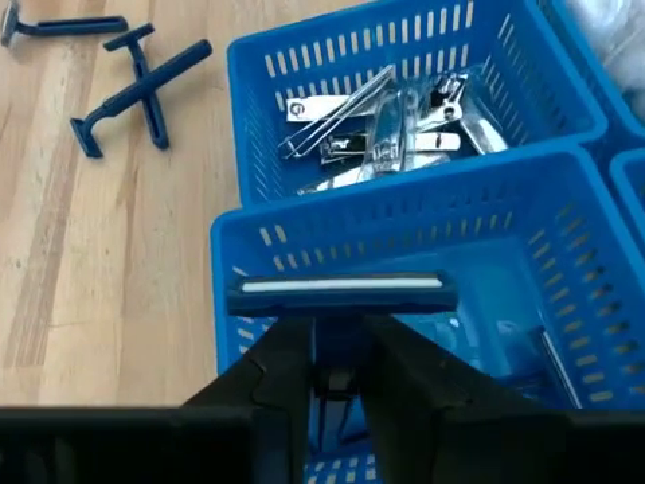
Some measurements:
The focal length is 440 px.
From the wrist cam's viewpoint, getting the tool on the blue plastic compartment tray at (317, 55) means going up.
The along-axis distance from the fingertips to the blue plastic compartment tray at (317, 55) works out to seventeen centimetres.
